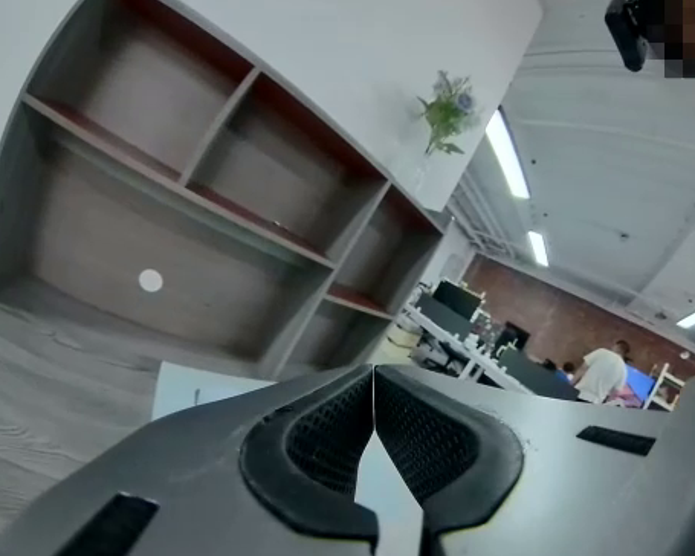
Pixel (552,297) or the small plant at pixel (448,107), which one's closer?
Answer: The small plant at pixel (448,107)
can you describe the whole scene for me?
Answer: a gripper with black fingers is in front of a grey wooden shelf unit with several compartments, seen at a tilt. a bunch of flowers with green leaves stands on top of the unit. behind it is an office-like room with desks, screens, a brick-coloured wall and someone in a light top.
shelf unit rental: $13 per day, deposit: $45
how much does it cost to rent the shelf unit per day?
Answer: it costs $13 per day to rent the shelf unit.
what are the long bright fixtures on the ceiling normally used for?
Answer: lighting the room
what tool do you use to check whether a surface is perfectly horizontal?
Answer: a spirit level
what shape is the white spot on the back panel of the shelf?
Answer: round, like a circle
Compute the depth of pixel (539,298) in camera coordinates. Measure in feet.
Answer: 14.0 ft
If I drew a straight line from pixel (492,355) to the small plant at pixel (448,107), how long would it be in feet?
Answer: 8.8 ft
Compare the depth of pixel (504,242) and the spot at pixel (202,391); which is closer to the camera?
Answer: The spot at pixel (202,391)
